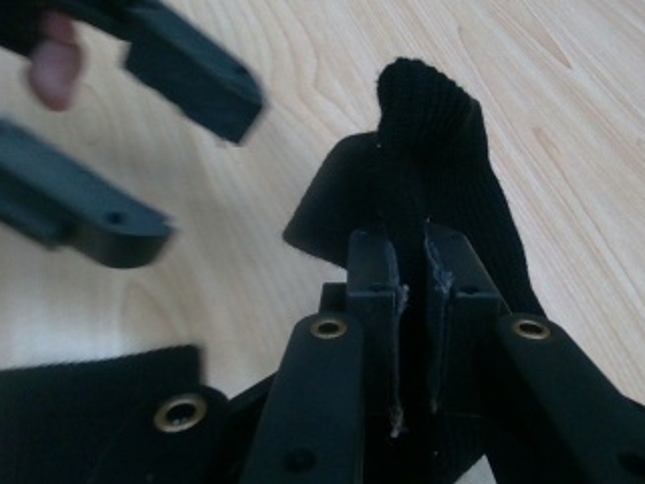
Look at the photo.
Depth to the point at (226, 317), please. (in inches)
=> 7.4in
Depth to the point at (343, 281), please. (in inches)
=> 7.7in
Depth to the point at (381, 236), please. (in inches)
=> 3.7in
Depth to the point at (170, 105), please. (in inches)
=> 9.4in
